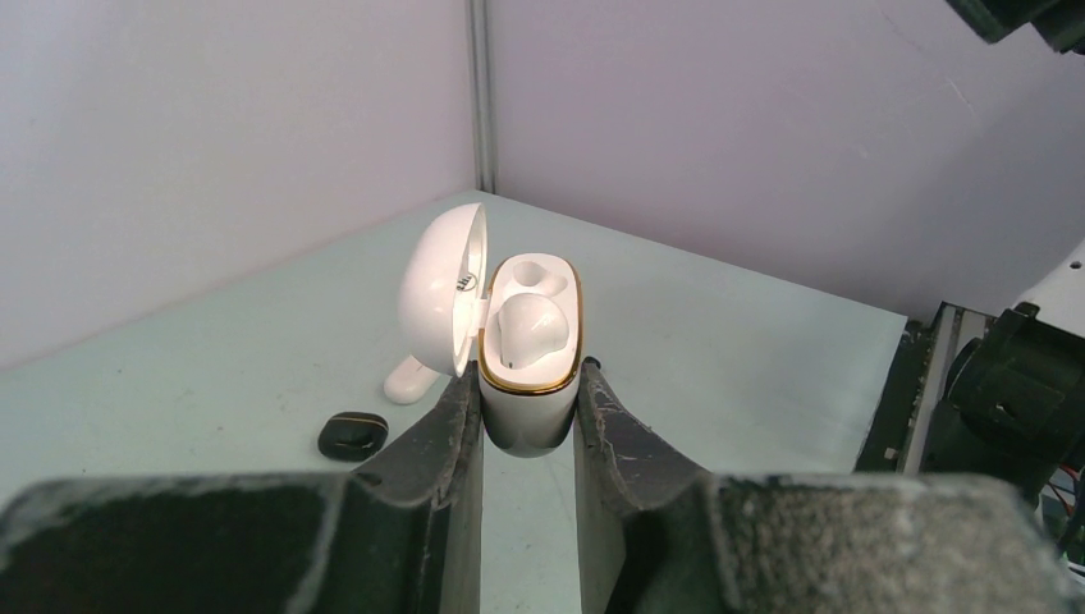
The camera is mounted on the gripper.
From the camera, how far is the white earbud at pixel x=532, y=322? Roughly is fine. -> 11 centimeters
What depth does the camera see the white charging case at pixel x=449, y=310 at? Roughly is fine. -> 11 centimeters
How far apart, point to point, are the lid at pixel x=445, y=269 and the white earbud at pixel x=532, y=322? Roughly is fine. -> 2 centimeters
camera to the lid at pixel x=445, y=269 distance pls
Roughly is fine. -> 11 centimeters
